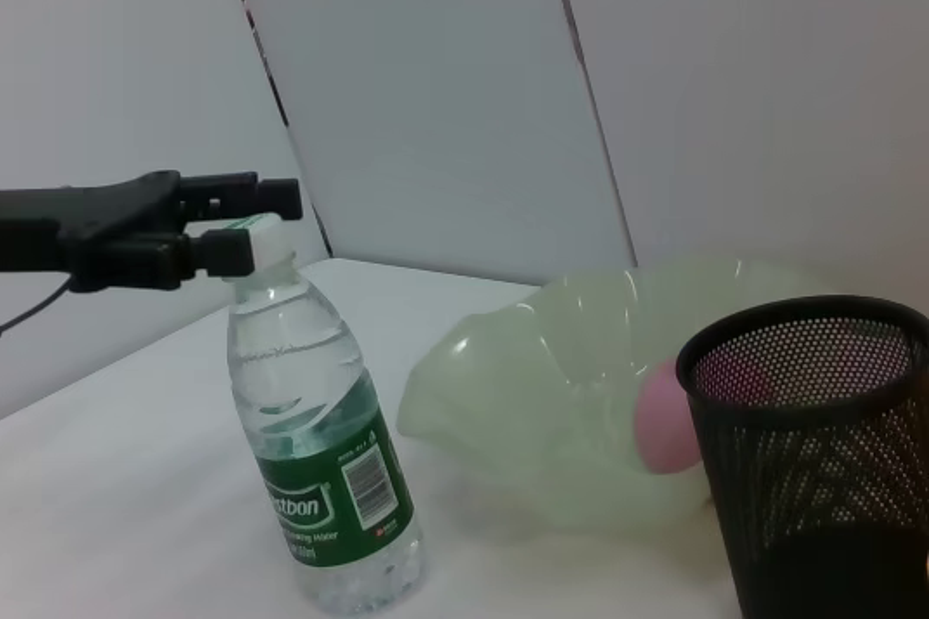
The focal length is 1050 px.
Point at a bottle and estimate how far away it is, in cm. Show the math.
Position in the image: (324, 453)
Edge pixels: (255, 457), (380, 411)
Span in the image = sqrt((380 - 255)**2 + (457 - 411)**2) = 133 px
Actual span ~ 5.8 cm
Distance = focal length * actual span / span in the image = 1050 * 5.8 / 133 = 45.8 cm
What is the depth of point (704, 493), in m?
0.433
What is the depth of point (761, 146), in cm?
57.5
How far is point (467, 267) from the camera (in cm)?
85.5
